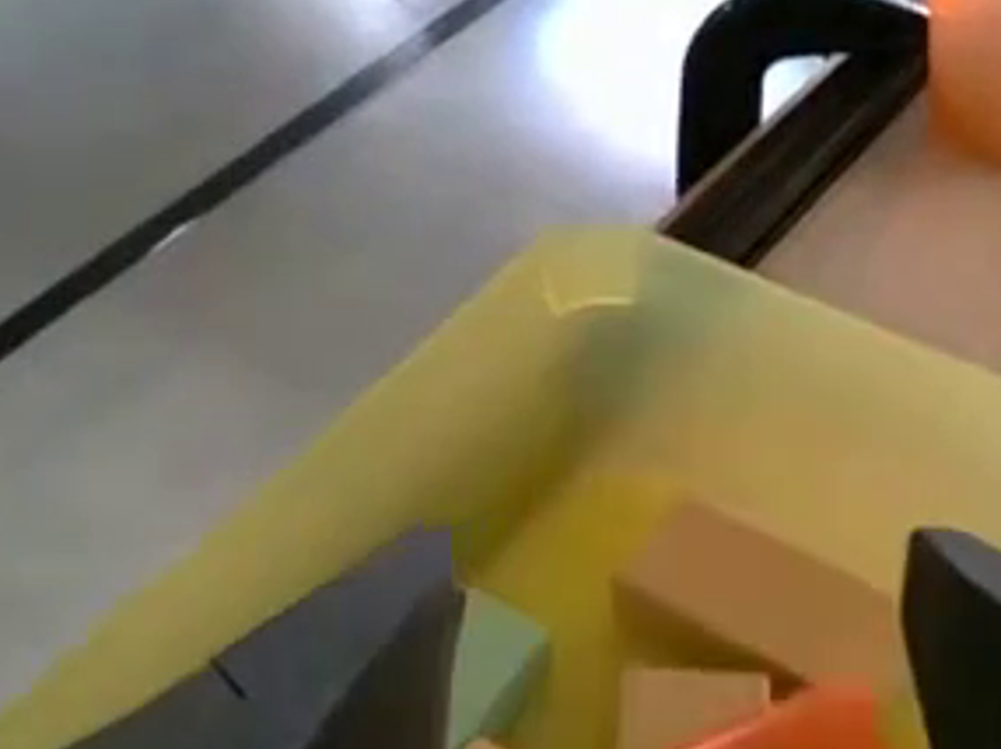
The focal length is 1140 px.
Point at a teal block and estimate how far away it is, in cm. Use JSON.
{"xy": [502, 638], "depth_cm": 23.2}
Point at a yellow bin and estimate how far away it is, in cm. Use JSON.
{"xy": [631, 379], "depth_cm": 26.1}
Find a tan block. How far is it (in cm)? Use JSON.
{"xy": [680, 705], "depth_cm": 21.7}
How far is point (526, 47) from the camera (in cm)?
208.8
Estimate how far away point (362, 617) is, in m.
0.083
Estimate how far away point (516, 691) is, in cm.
22.7
